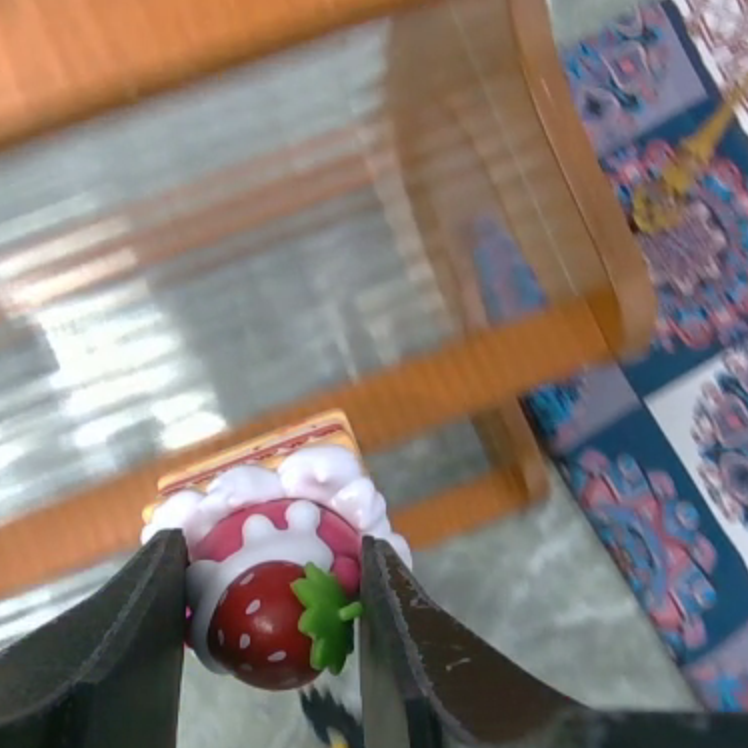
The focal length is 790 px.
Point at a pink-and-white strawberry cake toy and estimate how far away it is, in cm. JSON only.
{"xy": [277, 531], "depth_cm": 14.4}
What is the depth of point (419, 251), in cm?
37.4
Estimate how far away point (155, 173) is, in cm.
37.9
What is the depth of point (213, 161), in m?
0.379
